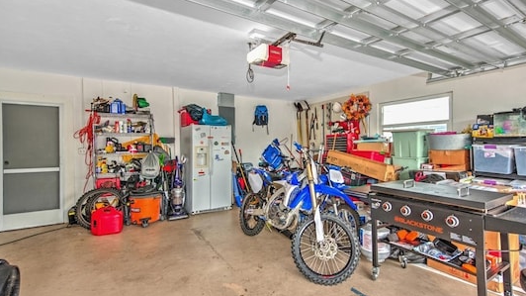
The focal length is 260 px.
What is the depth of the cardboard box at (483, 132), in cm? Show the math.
Edge pixels: (471, 131), (493, 131)
True size ~ 28.0 cm
Size in pixels = 493 - 471 = 22 px
Distance = focal length * true size / size in pixels = 260 * 28.0 / 22 = 330.9 cm
